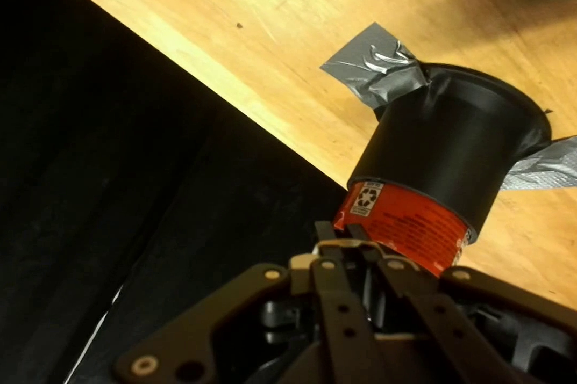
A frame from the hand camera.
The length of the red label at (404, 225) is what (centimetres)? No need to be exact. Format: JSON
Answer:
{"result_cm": 6}
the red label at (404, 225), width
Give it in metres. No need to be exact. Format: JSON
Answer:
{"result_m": 0.03}
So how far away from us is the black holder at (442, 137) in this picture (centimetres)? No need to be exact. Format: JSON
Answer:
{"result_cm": 21}
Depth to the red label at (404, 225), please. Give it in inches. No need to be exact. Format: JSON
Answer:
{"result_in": 8}
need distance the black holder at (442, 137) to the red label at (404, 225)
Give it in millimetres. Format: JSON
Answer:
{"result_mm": 52}
